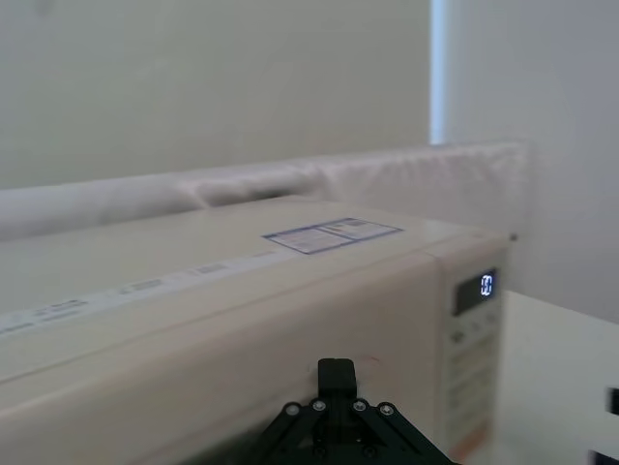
Pixel (298,206) or the brighter vertical strip, which one's closer? (Use 'can't see it' if it's out of view.)
Answer: Pixel (298,206)
Give the depth of the plain pale wall at (214,78) relative to the camera. (Unit: inches)
(Use 'can't see it' if it's out of view.)
Answer: 22.2 inches
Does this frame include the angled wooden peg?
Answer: No
